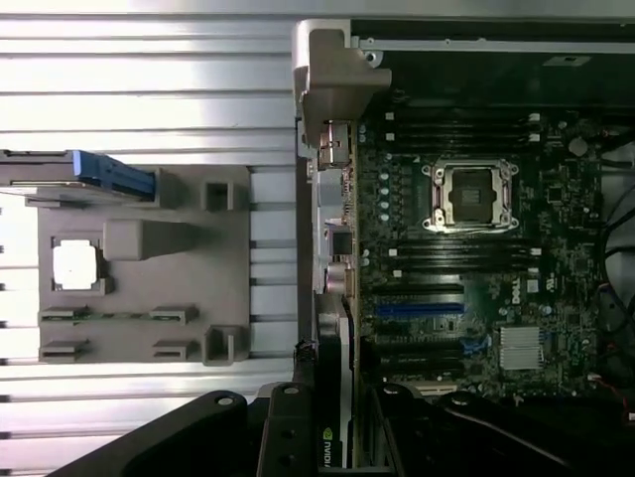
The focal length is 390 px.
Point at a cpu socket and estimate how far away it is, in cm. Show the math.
Location: (470, 188)
Opposite edges: (432, 196), (511, 196)
Size in the image = 511 - 432 = 79 px
Physical size ≈ 8.3 cm
Distance from the camera = focal length * physical size / size in the image = 390 * 8.3 / 79 = 41.0 cm
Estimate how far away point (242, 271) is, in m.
0.411
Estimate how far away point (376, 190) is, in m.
0.398
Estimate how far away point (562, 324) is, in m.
0.412
